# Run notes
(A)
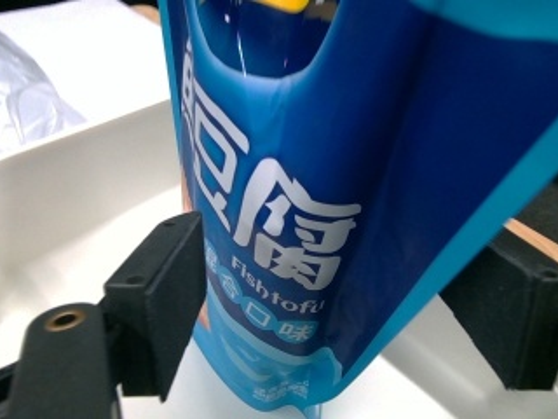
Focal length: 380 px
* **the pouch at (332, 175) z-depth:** 0.09 meters
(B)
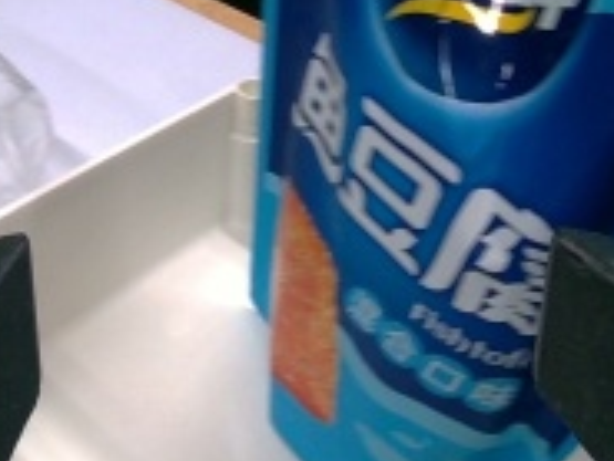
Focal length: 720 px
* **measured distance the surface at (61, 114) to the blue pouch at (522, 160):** 0.36 meters
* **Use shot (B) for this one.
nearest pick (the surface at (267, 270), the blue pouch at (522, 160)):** The blue pouch at (522, 160)
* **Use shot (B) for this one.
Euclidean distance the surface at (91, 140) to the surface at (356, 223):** 0.27 meters
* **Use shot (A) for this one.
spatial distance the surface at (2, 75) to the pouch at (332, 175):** 0.30 meters
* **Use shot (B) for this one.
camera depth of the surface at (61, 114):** 0.46 meters
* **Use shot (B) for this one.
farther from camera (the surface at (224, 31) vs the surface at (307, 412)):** The surface at (224, 31)
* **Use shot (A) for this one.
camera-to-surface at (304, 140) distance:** 0.09 meters
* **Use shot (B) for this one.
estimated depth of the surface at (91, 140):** 0.44 meters
